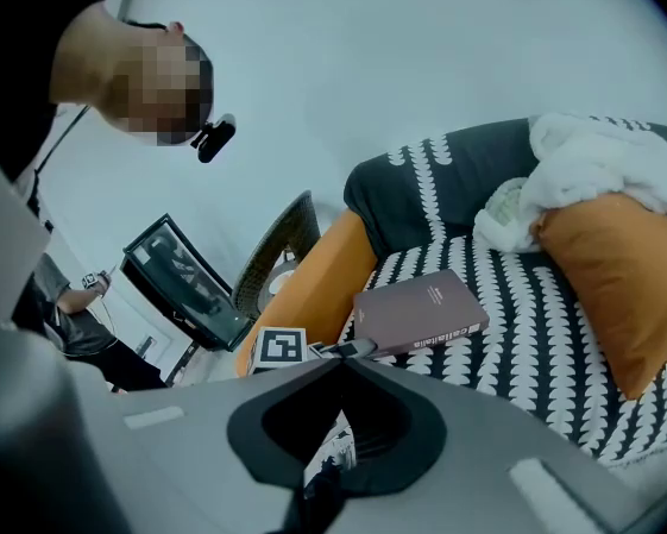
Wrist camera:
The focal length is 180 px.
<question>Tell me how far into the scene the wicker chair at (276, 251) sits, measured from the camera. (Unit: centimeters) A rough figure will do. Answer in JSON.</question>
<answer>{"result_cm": 47}</answer>
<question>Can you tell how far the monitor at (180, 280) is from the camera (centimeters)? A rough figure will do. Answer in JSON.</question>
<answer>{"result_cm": 105}</answer>
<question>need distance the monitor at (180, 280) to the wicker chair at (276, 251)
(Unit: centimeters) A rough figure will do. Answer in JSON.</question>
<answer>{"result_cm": 110}</answer>
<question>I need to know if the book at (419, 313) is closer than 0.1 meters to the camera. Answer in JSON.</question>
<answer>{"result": false}</answer>
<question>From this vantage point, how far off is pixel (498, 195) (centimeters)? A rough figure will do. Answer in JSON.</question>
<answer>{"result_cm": 30}</answer>
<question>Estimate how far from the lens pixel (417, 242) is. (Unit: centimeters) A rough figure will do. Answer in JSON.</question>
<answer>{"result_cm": 52}</answer>
